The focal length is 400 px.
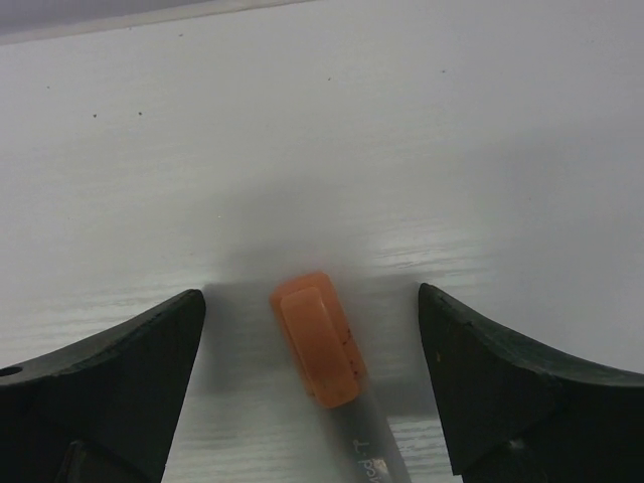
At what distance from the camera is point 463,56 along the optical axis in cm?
15.8

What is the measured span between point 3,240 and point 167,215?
0.219ft

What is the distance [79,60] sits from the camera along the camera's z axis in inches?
6.30

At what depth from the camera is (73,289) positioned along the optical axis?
0.155 meters

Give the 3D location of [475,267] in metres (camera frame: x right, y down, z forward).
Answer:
(0.059, 0.009, 0.154)

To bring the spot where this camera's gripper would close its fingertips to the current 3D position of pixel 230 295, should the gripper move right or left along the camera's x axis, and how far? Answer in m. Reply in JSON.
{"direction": "left", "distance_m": 0.031}

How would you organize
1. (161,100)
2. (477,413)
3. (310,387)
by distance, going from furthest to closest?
(161,100) → (310,387) → (477,413)

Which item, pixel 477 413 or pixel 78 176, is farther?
pixel 78 176

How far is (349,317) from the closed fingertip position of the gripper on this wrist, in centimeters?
1.8

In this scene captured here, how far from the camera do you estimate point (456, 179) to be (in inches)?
6.13

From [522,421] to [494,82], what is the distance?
0.438ft

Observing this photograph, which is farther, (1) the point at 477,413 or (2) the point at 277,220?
(2) the point at 277,220

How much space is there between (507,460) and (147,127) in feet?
0.528

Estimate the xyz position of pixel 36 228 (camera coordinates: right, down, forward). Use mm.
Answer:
(-114, -6, 157)

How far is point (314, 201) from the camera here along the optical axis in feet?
0.512

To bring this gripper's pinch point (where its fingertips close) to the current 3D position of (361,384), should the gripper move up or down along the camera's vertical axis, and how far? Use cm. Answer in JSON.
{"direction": "down", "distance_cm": 3.1}

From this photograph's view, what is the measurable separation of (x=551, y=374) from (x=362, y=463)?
95mm

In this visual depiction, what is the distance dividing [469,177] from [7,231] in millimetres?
185

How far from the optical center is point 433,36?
159 mm

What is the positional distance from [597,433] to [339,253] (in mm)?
108

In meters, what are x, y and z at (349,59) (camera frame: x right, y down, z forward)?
(0.010, -0.074, 0.159)

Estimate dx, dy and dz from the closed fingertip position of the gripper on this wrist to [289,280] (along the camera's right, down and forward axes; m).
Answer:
(-0.008, -0.005, 0.003)

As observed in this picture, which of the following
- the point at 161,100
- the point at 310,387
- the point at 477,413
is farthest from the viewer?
the point at 161,100

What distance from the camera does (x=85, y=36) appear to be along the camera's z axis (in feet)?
0.528

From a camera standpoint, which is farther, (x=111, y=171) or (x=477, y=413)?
(x=111, y=171)

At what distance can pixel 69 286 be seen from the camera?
155mm

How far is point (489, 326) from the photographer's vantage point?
0.101 meters
